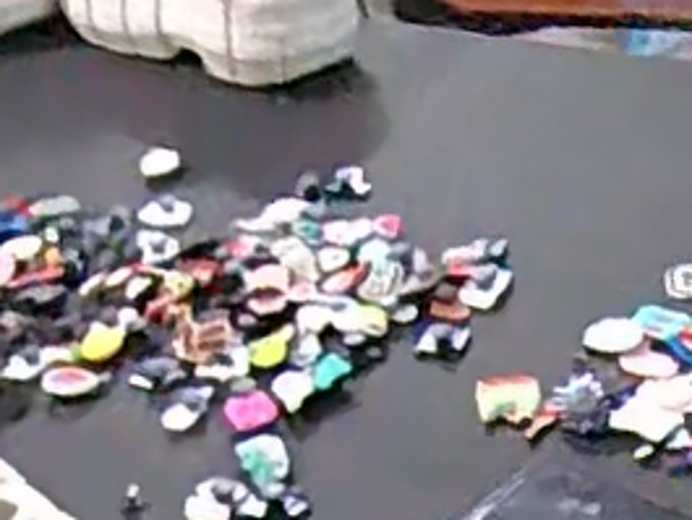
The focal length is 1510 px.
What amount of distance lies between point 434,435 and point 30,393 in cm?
20.4

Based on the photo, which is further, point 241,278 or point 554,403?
point 241,278

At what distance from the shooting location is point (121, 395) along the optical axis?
2.367ft

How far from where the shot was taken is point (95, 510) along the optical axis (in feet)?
2.11

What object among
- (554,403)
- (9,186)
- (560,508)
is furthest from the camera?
(9,186)

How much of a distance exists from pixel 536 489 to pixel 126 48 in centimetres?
56.9

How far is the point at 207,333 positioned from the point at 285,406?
6.9cm

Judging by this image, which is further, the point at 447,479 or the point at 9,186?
the point at 9,186

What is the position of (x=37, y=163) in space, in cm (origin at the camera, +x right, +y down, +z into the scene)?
(-18.5, -5.8, 93.5)

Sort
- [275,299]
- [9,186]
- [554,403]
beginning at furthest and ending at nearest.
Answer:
[9,186] → [275,299] → [554,403]

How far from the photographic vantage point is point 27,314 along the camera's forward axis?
2.583 ft

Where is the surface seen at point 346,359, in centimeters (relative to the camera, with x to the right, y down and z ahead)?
(0.0, 4.7, 71.8)

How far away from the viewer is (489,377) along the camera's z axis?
688mm

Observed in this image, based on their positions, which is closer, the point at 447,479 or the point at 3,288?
the point at 447,479

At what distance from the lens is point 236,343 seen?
0.73 m

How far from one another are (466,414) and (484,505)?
6.7 cm

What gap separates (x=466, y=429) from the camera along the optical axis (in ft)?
2.17

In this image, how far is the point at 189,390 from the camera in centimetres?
71.4

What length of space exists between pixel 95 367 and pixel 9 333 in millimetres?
61

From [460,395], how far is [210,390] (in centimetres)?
11.8

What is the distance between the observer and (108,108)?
1.04 m

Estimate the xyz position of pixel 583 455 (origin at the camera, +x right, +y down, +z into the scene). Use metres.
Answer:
(0.101, 0.083, 0.638)

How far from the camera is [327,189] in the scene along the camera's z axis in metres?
0.86
